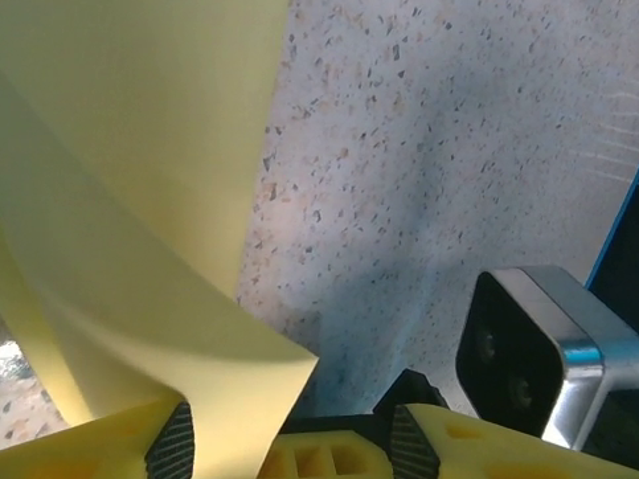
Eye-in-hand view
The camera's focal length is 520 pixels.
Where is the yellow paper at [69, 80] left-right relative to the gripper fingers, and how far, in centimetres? 3.7 cm to the left, approximately.
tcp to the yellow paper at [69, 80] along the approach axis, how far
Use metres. 0.019 m from the fingertips.
